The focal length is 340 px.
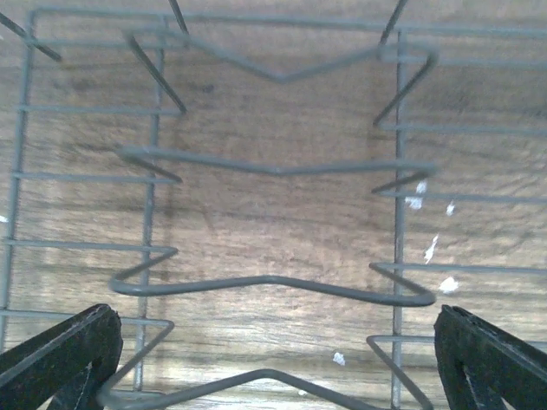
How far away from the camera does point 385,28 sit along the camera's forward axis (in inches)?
6.71

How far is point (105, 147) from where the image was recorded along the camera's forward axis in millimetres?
169

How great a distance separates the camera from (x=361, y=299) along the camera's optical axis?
16.2 cm

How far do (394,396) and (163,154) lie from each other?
0.162 m

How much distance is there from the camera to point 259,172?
0.167 meters

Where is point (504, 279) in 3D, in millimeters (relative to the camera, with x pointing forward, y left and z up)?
(162, -111, -36)

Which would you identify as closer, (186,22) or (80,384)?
(80,384)

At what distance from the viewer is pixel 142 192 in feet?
0.548

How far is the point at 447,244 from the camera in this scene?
163mm

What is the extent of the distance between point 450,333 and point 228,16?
17.0 cm

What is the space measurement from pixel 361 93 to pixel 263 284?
0.106 metres

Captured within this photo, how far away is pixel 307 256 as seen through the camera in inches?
6.45

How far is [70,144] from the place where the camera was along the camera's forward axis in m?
0.169

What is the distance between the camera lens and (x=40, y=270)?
0.165 meters

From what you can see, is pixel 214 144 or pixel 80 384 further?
pixel 214 144

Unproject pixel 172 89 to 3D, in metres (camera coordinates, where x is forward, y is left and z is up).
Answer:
(0.170, 0.051, 0.058)

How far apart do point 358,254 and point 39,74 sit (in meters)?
0.185

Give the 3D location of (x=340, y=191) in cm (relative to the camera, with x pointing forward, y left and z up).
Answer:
(16.6, -3.3, 0.7)

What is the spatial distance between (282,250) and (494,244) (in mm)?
103

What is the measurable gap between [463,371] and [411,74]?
0.457ft
